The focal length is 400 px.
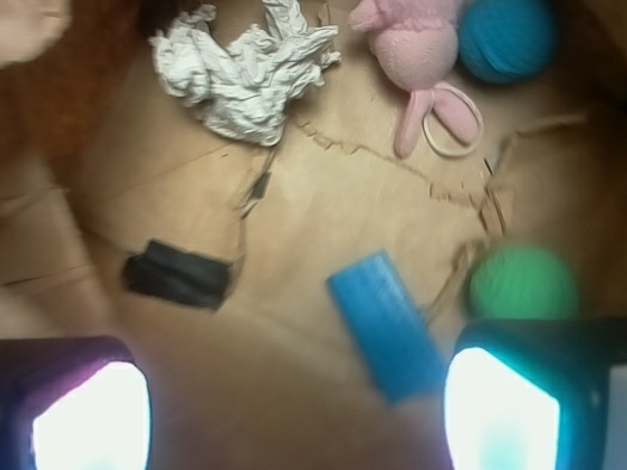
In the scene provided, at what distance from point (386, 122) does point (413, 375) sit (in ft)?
0.407

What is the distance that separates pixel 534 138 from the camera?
19.8 cm

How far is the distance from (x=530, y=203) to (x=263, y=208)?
133mm

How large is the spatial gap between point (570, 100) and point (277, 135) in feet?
0.470

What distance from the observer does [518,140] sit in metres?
0.198

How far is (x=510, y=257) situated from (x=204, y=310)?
146mm

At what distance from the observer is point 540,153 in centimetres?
19.8

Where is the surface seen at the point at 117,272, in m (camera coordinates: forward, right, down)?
(0.196, -0.101, 0.020)

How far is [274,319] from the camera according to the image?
0.201 meters

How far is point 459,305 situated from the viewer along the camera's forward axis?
7.90 inches

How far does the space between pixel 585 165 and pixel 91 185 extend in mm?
247

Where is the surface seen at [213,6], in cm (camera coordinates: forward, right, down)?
(19.4, -5.1, -11.9)

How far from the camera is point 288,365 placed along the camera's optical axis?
0.646 feet

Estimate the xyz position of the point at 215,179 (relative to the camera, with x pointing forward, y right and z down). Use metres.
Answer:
(0.200, -0.050, -0.029)

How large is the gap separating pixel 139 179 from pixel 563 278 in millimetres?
204

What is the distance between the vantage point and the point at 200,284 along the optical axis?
0.199 meters

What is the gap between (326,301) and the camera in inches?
7.88

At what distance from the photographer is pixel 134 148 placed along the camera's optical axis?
196 mm
